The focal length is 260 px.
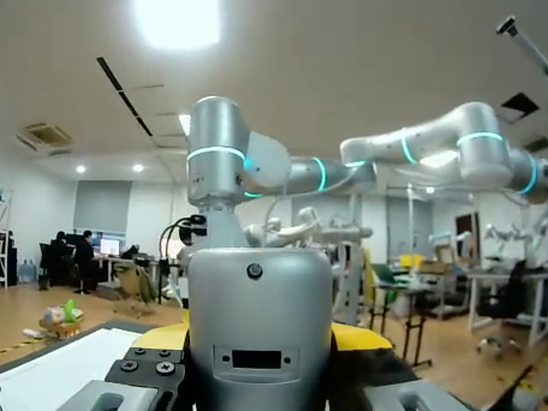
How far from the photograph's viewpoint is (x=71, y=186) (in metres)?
4.50

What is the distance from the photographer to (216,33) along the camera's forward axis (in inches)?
63.47

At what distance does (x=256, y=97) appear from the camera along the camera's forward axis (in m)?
2.62

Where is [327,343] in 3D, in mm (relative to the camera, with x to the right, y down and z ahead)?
(19, 47, 77)

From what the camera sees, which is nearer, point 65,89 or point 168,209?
point 65,89

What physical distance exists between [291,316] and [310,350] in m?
0.01

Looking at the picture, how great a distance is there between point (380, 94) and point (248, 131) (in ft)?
8.18

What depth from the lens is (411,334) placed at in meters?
2.35

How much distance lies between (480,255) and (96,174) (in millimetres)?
8138

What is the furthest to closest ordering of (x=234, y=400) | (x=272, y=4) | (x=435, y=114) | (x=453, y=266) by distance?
(x=453, y=266) → (x=435, y=114) → (x=272, y=4) → (x=234, y=400)

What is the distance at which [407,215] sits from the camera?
4.43 meters

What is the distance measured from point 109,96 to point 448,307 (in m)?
5.58

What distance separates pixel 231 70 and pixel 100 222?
4.35 meters

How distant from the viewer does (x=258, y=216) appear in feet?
16.07

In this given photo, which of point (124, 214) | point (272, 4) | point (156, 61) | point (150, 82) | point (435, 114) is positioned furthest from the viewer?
point (124, 214)

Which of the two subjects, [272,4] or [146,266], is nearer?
[272,4]

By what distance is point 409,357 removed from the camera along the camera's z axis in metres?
1.79

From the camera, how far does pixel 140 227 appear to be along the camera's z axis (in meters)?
4.66

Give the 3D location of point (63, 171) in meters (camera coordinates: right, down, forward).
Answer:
(-4.510, -0.805, 4.051)

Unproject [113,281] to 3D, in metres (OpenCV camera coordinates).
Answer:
(-3.041, 1.424, 3.983)

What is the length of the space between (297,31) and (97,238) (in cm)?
518.4

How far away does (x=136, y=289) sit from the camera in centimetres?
300.7

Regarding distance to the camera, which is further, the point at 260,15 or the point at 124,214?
the point at 124,214
